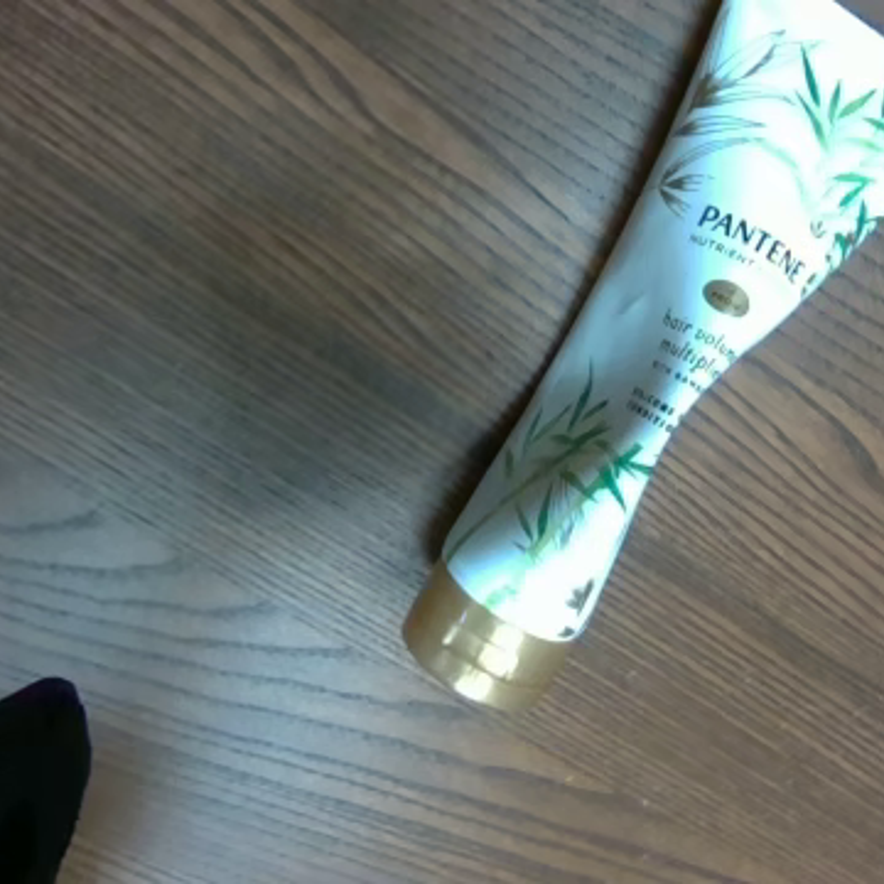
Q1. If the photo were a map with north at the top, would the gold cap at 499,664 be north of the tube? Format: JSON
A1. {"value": "no"}

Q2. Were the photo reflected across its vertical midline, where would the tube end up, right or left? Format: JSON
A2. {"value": "left"}

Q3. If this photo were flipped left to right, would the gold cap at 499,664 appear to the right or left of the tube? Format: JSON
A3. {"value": "right"}

